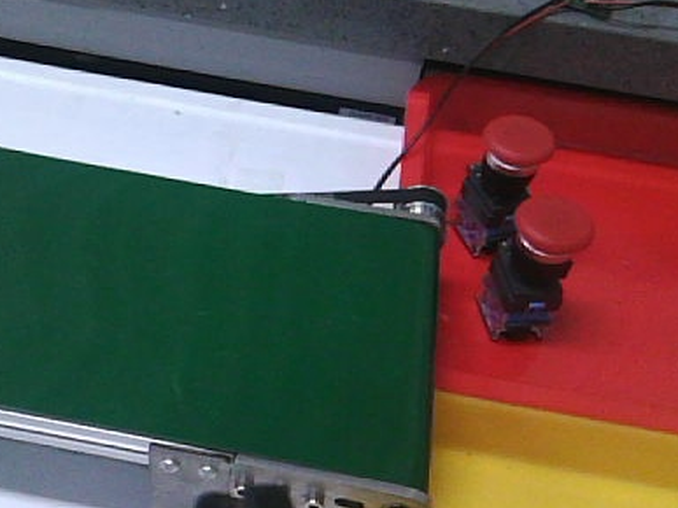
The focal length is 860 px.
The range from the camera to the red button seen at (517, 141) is 45.7 cm.
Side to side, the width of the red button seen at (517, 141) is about 3.6 cm.
